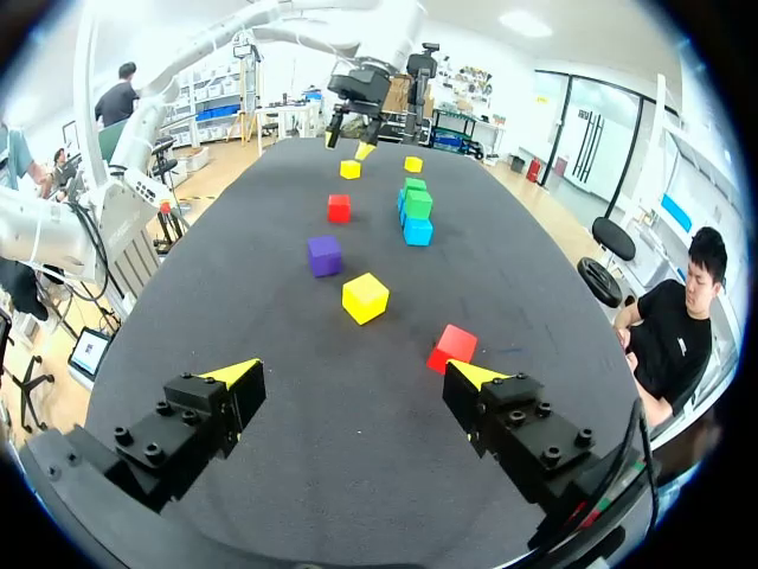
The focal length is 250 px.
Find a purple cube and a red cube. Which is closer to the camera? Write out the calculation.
Purple cube: pixel (325, 254), depth ~ 25.3 cm
Red cube: pixel (456, 344), depth ~ 18.5 cm
Depths: 18.5 < 25.3
Closer: red cube
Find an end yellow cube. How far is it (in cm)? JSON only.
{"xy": [415, 165], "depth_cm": 54.6}
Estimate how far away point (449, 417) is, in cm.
16.8
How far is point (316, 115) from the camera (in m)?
3.29
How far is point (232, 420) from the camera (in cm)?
7.0
